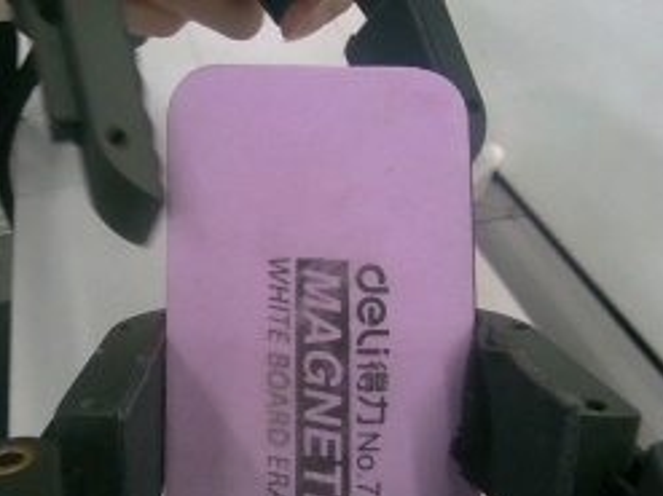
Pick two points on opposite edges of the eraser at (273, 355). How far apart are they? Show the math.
Actual span ≈ 4.4 cm
Opposite edges: (167, 355), (465, 355)
Span in the image = 465 - 167 = 298 px
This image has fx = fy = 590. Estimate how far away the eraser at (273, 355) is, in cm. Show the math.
Distance = focal length · actual span / span in the image = 590 · 4.4 / 298 = 8.7 cm
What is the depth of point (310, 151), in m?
0.09
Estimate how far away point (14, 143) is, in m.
0.31
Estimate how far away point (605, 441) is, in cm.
6.5
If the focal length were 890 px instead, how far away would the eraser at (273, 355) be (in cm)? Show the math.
Distance = focal length · actual span / span in the image = 890 · 4.4 / 298 = 13.1 cm
